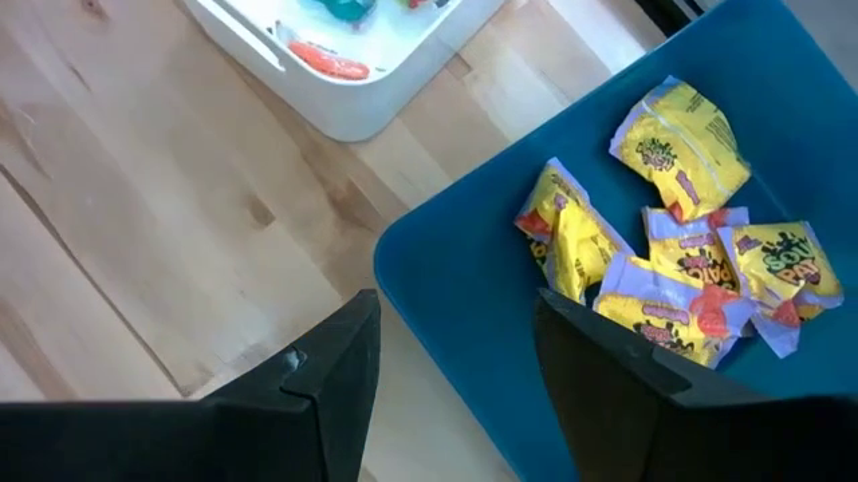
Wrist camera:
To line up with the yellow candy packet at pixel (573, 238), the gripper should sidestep right.
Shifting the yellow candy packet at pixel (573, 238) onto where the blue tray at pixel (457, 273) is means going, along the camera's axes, 55mm left, 19mm down and 25mm forward.
